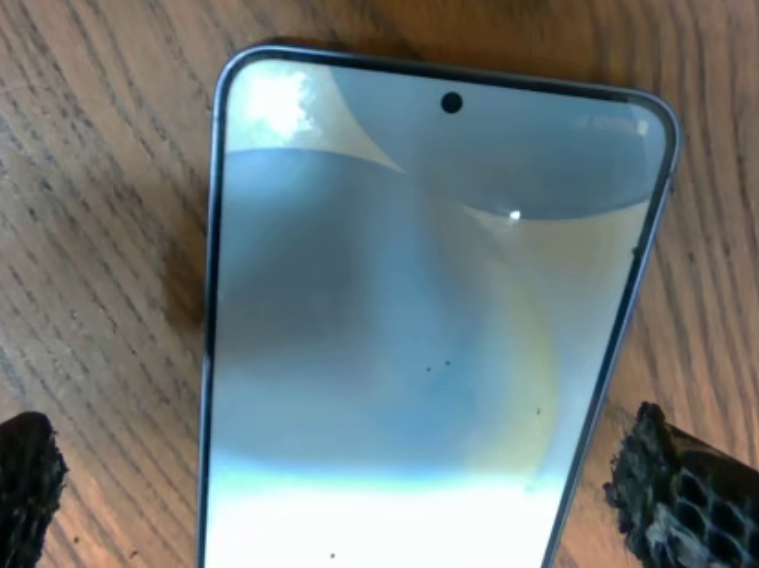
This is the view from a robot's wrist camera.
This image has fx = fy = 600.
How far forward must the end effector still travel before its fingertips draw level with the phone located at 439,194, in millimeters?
Around 27 mm
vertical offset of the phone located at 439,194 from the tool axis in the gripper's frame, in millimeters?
33 mm up
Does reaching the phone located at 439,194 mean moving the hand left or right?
Right
